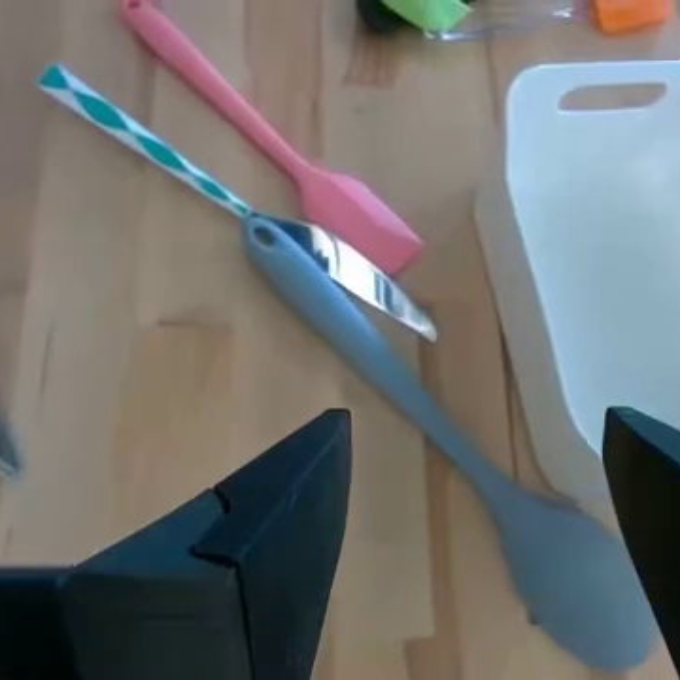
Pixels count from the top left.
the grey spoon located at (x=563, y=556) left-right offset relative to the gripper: 5.0 centimetres to the right
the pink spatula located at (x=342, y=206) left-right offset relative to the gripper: 5.7 centimetres to the left
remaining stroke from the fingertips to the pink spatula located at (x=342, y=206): 21.9 centimetres
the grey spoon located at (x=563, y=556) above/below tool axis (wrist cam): 14.2 centimetres down
